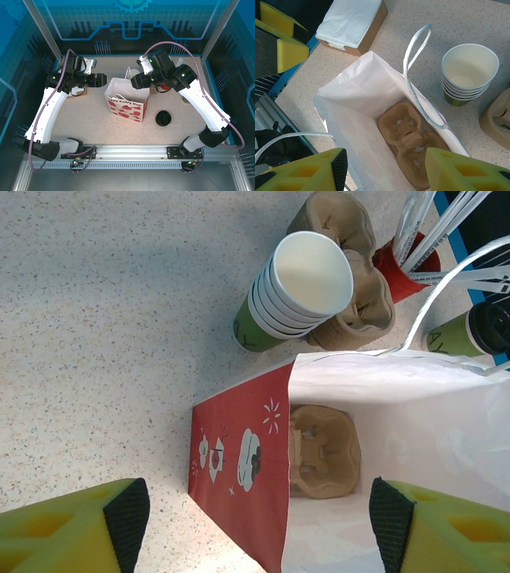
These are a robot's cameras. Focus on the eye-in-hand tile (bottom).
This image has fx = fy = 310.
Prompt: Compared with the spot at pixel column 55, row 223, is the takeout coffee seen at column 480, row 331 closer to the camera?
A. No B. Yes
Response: A

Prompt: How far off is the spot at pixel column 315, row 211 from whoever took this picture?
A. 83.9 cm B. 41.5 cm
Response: B

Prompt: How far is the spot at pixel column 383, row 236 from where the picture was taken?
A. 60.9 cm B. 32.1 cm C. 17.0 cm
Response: A

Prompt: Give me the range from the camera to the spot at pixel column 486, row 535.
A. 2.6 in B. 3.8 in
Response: A

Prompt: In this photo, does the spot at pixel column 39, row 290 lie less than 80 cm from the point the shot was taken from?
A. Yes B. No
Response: A

